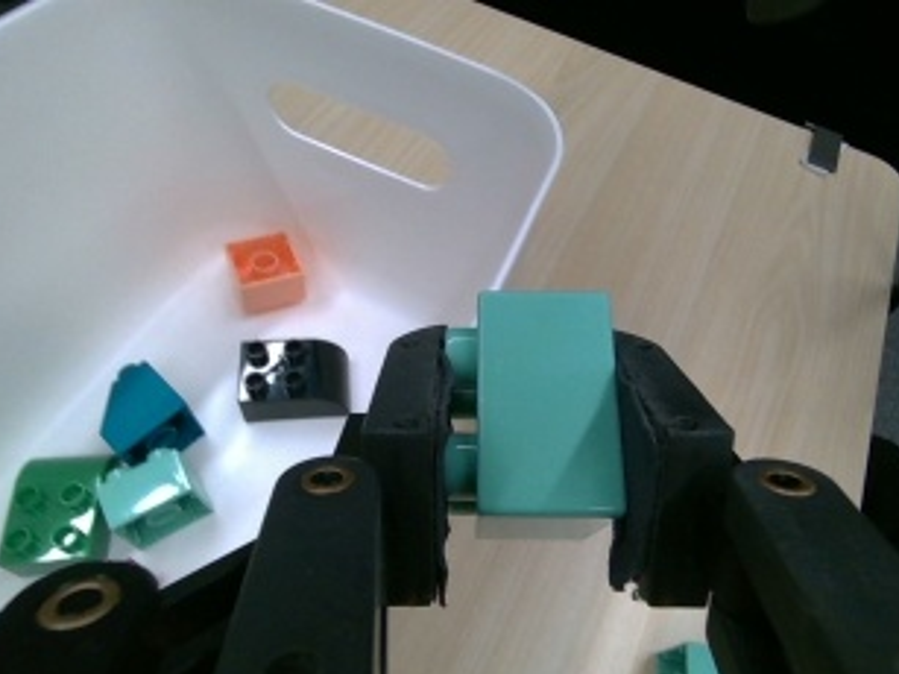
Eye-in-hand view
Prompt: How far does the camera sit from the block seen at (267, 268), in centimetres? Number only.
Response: 30.9

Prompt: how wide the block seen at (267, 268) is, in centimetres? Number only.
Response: 3.1

